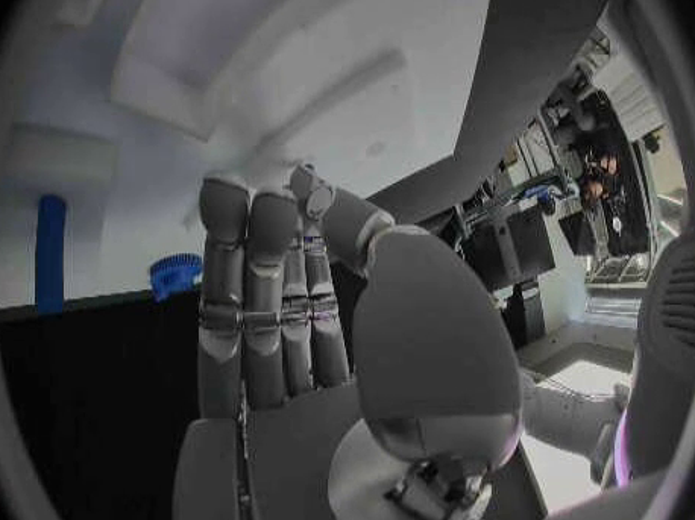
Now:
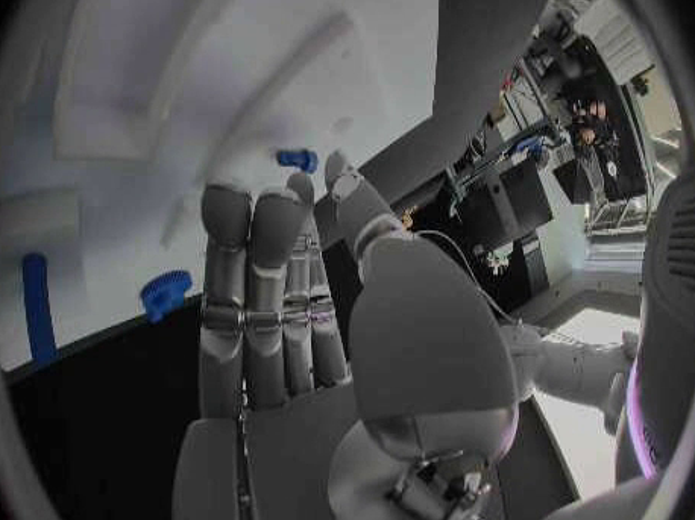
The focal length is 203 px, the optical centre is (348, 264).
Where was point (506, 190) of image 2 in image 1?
[511, 233]
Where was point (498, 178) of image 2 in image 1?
[505, 220]
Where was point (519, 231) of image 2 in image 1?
[521, 275]
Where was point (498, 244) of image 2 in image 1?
[498, 286]
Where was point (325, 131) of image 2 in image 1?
[361, 152]
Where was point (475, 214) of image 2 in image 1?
[479, 253]
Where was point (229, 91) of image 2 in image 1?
[288, 95]
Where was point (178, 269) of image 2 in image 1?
[191, 252]
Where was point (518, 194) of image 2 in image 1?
[522, 239]
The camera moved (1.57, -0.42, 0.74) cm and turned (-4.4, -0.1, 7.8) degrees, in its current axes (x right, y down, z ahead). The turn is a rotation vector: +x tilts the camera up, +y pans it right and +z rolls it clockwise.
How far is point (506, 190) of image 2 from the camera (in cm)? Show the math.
Same point in image 1: (511, 233)
Lens distortion: too large to triangulate
Depth ~ 85.3 cm
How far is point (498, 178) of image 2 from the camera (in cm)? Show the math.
Same point in image 1: (505, 220)
Lens distortion: too large to triangulate
Depth ~ 84.5 cm
